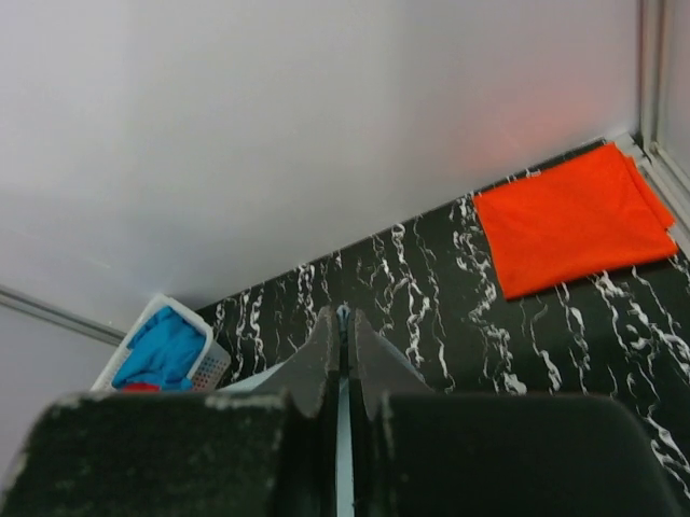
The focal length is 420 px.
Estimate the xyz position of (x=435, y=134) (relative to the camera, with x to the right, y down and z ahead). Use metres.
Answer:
(0.132, -0.200, 0.651)

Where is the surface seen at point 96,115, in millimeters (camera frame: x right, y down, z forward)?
(-341, -199, 563)

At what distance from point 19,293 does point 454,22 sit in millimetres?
959

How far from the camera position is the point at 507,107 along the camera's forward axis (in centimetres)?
62.3

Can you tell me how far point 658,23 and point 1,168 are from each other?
911 millimetres

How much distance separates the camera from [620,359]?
1.720 ft

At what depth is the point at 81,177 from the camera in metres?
0.645

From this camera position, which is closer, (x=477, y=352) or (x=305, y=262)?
(x=477, y=352)

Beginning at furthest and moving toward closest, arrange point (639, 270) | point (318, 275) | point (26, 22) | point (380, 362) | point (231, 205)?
point (318, 275)
point (231, 205)
point (639, 270)
point (26, 22)
point (380, 362)

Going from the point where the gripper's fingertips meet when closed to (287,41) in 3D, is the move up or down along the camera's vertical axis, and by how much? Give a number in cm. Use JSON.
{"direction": "up", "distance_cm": 29.0}

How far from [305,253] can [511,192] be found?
409 millimetres

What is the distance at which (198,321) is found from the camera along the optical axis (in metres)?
0.817

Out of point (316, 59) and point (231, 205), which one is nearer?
point (316, 59)

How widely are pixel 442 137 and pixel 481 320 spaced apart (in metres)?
0.289

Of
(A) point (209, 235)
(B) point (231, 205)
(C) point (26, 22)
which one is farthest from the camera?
(A) point (209, 235)

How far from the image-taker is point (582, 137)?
686 mm

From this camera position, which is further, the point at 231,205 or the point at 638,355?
the point at 231,205

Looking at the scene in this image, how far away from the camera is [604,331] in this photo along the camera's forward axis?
1.800ft

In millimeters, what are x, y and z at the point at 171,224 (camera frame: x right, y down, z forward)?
(-317, -69, 753)

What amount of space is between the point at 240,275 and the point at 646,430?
28.89 inches

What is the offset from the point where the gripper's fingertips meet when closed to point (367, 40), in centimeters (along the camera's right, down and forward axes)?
(2.4, -29.6, 37.2)

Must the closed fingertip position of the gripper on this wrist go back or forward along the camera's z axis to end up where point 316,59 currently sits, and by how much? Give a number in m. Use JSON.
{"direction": "forward", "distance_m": 0.385}

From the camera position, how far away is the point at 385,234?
82.1 cm

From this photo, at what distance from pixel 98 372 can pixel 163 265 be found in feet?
1.202

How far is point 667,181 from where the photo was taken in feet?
2.030

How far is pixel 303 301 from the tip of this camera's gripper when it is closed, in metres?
0.708

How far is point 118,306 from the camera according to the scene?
0.954m
